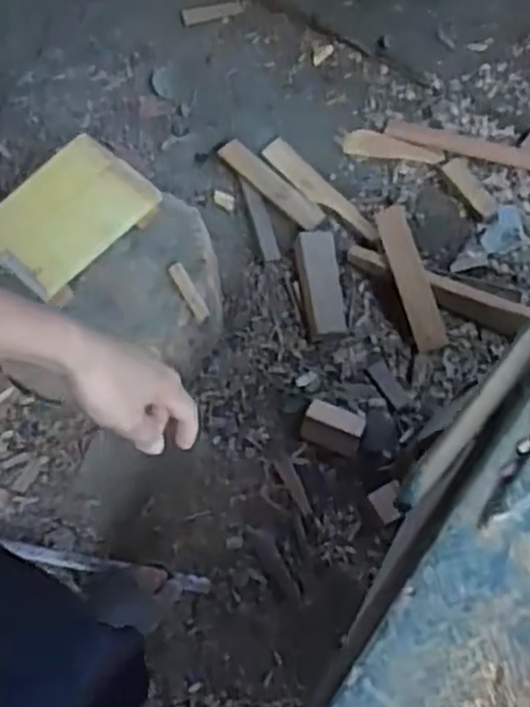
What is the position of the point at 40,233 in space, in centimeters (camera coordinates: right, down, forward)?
(-36.3, -19.7, 128.0)

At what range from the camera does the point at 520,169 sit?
1.512 meters

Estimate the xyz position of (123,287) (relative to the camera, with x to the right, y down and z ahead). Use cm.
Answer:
(-23.1, -11.2, 129.7)

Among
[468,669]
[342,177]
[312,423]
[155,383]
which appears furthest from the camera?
[342,177]

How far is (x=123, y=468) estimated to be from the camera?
135.1cm

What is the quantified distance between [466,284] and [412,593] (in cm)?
90.6

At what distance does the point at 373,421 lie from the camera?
4.475ft

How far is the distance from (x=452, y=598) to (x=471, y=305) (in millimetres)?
877

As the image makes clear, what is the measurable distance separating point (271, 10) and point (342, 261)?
628mm

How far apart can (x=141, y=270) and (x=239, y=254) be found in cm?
30.2

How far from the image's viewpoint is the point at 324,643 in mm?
1227

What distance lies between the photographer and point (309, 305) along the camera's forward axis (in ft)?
4.796

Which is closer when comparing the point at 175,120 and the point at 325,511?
the point at 325,511

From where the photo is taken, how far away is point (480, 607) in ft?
2.127

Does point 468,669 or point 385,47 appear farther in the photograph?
point 385,47

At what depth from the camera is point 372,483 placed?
1337mm

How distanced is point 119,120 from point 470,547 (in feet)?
4.340

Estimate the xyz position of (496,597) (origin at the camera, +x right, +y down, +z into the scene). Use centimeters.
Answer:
(19.1, 19.9, 65.0)

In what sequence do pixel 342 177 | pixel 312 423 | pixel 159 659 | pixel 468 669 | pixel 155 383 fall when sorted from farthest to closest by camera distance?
pixel 342 177
pixel 312 423
pixel 159 659
pixel 468 669
pixel 155 383

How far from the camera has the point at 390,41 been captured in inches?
63.19

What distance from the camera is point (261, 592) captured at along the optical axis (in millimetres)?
1274

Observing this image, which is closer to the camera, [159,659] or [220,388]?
[159,659]

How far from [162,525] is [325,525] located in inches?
10.46
